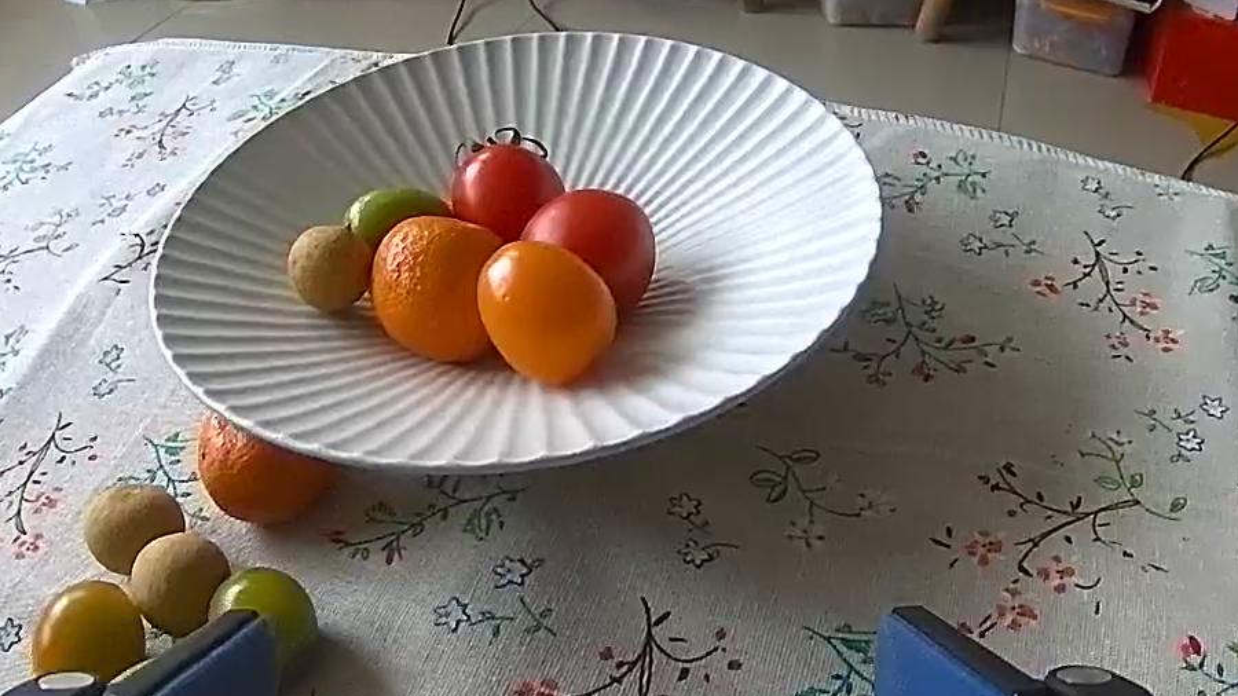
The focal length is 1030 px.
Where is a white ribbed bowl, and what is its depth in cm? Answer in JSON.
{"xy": [755, 190], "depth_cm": 30.6}
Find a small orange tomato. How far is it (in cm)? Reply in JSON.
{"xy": [541, 301], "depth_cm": 25.2}
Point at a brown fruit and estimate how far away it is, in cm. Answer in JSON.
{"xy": [182, 568], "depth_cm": 22.7}
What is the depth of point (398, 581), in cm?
24.6
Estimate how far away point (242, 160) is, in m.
0.325
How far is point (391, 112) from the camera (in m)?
0.352
